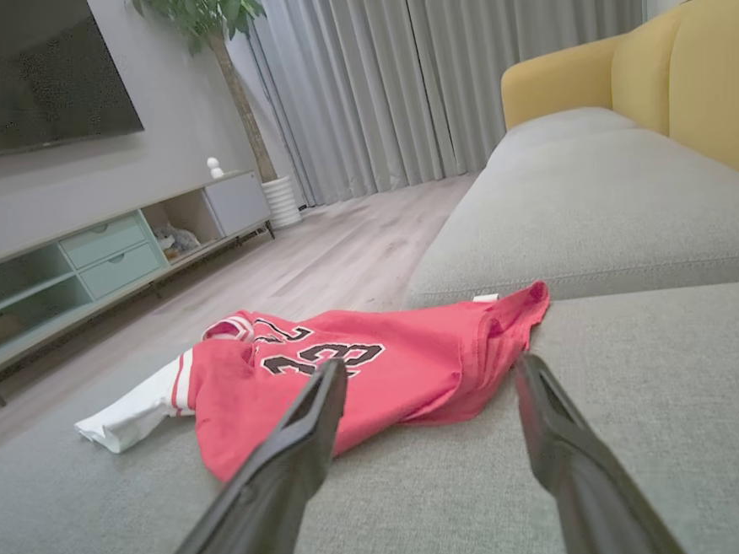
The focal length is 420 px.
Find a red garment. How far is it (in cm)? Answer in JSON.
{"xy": [429, 357], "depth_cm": 31.5}
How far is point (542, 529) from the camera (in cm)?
17.9
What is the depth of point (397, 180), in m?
3.616
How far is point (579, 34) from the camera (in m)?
2.823
